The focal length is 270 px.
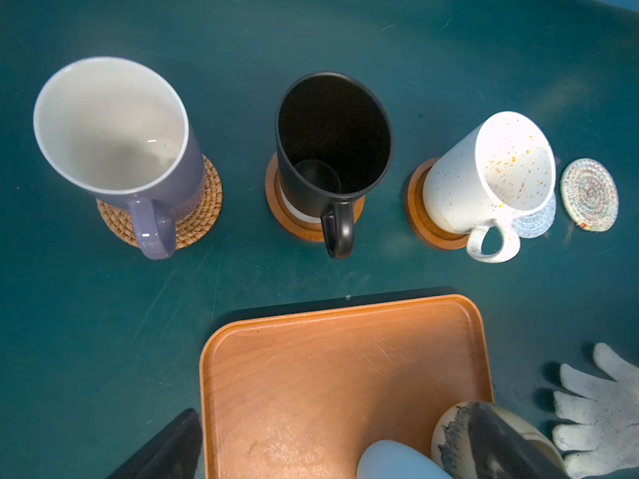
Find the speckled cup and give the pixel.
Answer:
[489, 174]

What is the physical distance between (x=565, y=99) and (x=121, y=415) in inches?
26.19

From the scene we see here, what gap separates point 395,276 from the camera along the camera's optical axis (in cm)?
30.2

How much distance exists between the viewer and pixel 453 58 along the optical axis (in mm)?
373

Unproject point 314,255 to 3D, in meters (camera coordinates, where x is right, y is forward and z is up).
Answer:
(-0.005, 0.287, -0.017)

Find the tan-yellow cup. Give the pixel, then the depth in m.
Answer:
[459, 425], 0.232 m

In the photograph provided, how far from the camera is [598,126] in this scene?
0.413 m

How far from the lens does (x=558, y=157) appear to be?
1.262 ft

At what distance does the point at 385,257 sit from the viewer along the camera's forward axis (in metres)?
0.303

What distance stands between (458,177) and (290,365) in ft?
0.760

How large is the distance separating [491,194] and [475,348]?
0.580 feet

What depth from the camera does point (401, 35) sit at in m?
0.362

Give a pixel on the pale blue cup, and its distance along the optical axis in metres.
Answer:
[393,460], 0.228 metres

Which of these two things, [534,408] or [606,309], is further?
[606,309]

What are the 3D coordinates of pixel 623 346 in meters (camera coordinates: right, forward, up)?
(0.437, 0.352, -0.142)

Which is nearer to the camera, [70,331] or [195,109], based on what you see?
[70,331]

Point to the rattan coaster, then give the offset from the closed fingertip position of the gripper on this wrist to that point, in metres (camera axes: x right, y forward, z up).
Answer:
(199,216), offset (-0.118, 0.176, 0.078)

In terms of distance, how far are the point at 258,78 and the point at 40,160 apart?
21.0 cm

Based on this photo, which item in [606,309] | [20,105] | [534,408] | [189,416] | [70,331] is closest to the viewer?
[189,416]

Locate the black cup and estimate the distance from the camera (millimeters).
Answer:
[328,145], 267 millimeters

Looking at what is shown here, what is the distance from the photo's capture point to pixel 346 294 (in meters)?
0.287

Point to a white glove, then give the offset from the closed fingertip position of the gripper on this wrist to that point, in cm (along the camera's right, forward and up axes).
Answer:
(618,414), offset (39.7, 23.1, -15.9)

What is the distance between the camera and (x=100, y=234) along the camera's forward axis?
0.829ft
